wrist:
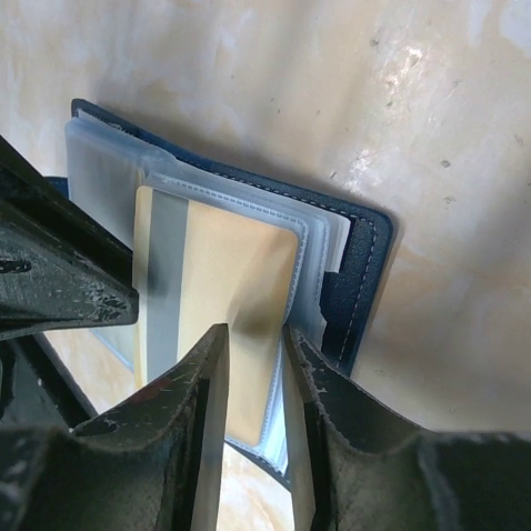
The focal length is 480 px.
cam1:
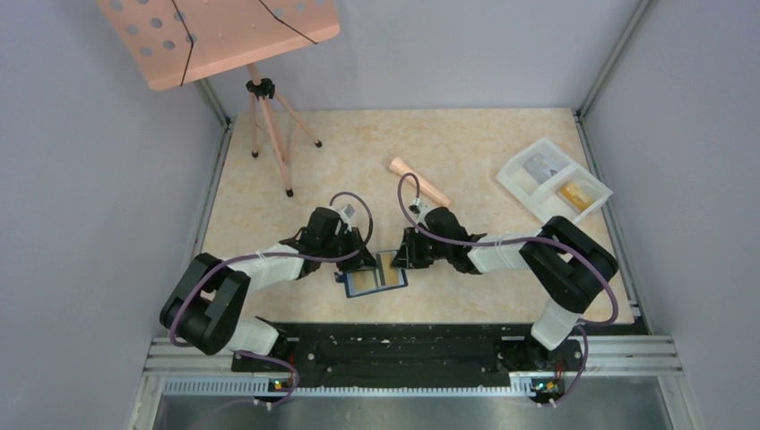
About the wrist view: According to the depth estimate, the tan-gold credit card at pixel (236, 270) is 14.8 cm from the camera.
